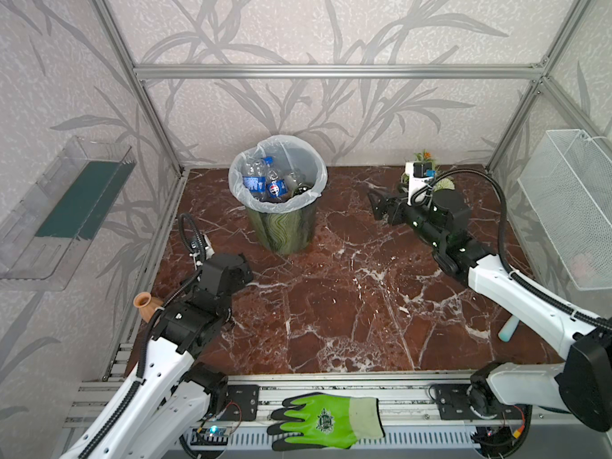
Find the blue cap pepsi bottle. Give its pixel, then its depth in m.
(277, 188), 0.917 m
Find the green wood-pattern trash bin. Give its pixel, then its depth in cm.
(288, 233), 90.4 cm
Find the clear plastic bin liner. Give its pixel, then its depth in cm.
(289, 153), 94.6 cm
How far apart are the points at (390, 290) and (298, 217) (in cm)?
33.8
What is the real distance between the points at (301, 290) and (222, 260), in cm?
39.5
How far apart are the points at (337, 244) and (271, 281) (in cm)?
23.1
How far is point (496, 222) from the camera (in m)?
1.082
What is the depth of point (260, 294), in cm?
92.5
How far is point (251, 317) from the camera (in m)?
0.880
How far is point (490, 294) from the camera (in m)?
0.555
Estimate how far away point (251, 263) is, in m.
0.985
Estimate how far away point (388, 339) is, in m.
0.843
